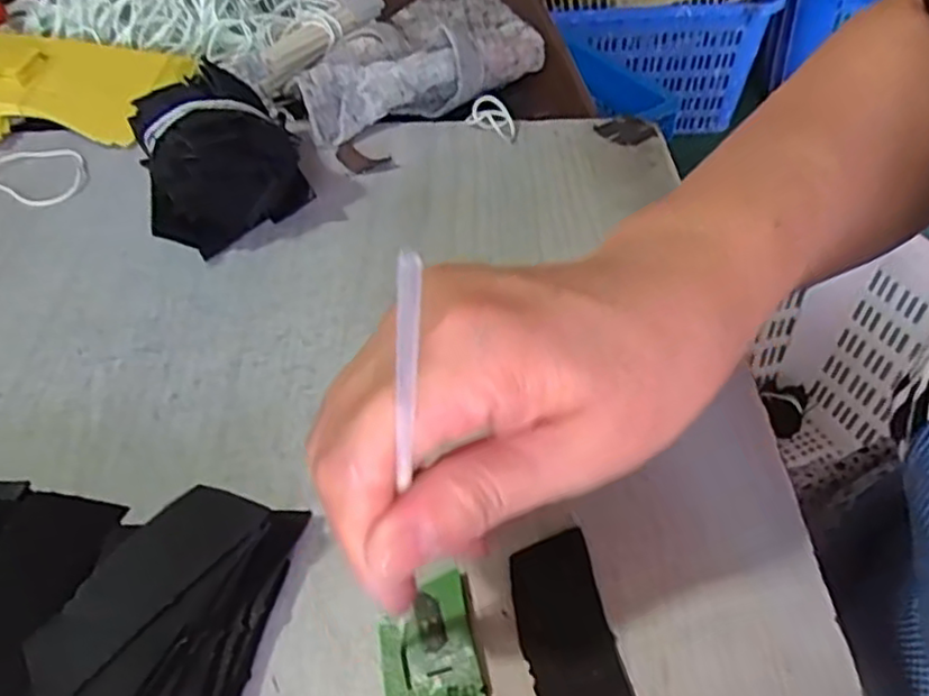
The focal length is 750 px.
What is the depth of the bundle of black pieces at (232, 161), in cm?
35.5
